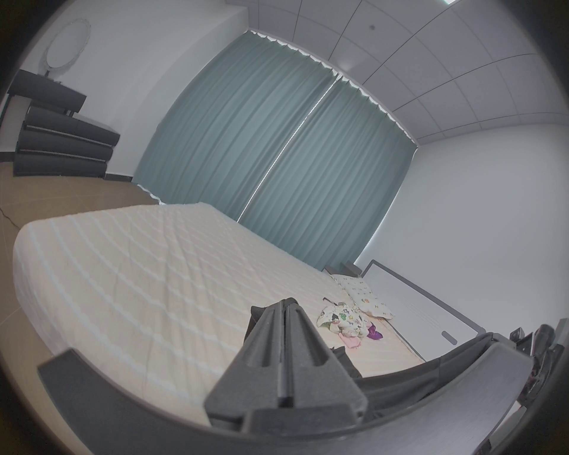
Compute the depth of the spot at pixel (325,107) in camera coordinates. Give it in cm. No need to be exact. Looks like 165 cm.
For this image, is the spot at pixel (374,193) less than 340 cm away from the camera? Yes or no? yes
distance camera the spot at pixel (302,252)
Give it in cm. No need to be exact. 199 cm, roughly.
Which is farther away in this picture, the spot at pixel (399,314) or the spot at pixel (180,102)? The spot at pixel (180,102), I'd say.
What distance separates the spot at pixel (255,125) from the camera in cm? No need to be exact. Around 162 cm.
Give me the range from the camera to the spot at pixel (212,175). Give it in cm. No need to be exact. 168 cm from the camera.
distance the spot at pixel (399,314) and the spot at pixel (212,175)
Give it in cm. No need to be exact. Around 244 cm.
